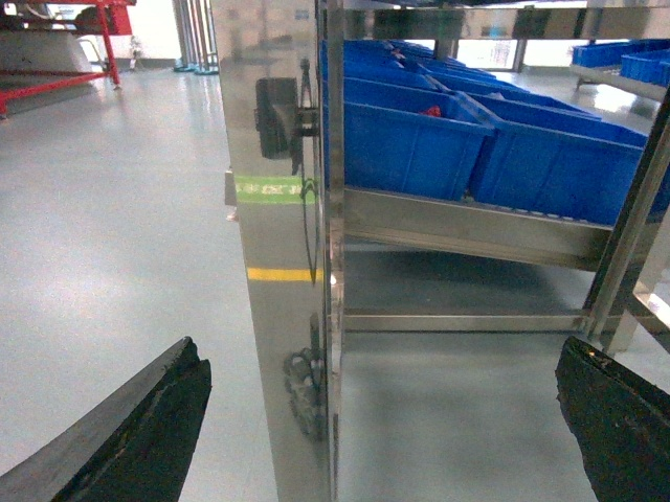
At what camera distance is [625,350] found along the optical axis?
93.5 centimetres

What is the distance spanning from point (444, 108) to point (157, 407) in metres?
1.11

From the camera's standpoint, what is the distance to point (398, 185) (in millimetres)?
861

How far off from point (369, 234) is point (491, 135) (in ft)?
0.99

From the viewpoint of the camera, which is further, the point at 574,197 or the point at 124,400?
the point at 574,197

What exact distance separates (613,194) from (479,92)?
735 millimetres

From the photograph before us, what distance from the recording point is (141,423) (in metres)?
0.07

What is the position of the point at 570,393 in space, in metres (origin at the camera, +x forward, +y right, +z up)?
(0.097, 0.052, -0.031)

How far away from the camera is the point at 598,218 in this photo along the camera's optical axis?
0.91 meters

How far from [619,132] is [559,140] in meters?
0.44

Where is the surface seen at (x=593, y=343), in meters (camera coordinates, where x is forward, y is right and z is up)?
(0.920, 0.545, -0.182)

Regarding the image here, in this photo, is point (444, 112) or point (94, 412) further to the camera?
point (444, 112)

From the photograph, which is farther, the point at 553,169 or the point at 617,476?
the point at 553,169

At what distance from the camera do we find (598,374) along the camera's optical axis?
0.284ft

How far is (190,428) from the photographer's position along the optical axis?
91mm

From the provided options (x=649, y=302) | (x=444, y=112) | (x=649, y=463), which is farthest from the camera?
(x=444, y=112)

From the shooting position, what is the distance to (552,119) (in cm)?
110.5

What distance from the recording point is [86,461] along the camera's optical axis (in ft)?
0.21

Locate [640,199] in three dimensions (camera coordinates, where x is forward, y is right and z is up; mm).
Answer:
(757, 534, 112)

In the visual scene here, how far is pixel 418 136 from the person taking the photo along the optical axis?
80.2cm

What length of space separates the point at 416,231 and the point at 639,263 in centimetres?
40.6

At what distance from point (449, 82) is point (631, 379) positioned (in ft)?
4.99

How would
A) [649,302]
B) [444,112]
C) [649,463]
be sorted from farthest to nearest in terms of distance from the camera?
[444,112], [649,302], [649,463]
